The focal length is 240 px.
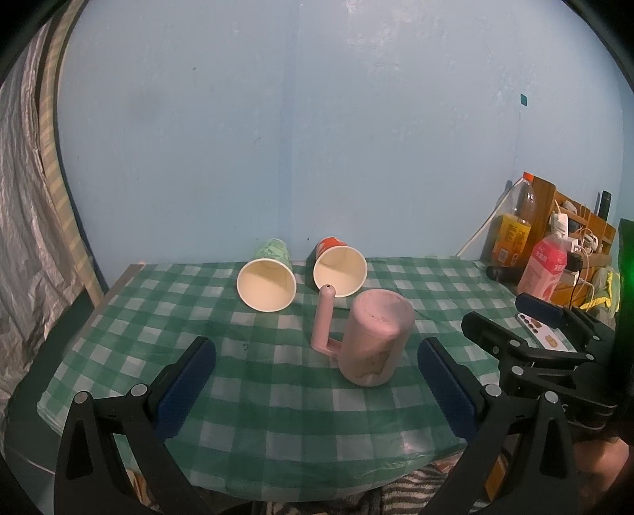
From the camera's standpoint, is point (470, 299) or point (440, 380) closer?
point (440, 380)

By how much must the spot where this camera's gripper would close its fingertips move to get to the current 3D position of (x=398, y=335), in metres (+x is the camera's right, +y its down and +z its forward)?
(0.079, 0.029, 0.083)

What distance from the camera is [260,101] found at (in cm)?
33.2

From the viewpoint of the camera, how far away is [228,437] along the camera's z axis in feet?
0.61

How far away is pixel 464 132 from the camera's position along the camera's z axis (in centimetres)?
38.2

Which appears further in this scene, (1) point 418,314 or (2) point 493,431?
(1) point 418,314

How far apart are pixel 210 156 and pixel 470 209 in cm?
56.4

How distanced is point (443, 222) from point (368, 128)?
10.60 inches

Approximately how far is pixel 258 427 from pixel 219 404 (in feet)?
0.17

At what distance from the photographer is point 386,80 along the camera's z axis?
1.071 ft

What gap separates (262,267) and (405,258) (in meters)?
0.32

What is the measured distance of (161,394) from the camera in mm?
60

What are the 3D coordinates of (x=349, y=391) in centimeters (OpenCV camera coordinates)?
(3.9, 14.0, 24.8)

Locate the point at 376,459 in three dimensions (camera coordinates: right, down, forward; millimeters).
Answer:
(59, 184, 175)

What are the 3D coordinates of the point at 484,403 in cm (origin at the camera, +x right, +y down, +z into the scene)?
(5.5, 4.4, 5.6)

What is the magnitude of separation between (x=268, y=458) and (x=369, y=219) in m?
0.43

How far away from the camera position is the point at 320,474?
0.531 ft

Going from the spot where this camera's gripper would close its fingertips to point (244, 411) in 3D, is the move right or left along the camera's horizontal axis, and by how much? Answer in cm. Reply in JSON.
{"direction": "left", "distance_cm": 7.3}

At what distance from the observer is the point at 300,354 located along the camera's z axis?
11.46 inches

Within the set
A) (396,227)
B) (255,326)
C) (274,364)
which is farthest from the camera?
(396,227)

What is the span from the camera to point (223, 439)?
0.599 ft

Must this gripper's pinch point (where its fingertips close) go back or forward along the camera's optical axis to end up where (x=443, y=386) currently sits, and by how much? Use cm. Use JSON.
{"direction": "back", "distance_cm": 5.4}

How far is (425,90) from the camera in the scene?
1.104ft

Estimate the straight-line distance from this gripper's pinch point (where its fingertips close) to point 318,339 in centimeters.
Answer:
16.8

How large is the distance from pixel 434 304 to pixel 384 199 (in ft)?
0.72

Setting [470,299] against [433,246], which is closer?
[470,299]

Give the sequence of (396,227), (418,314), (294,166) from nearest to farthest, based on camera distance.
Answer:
(418,314) < (294,166) < (396,227)
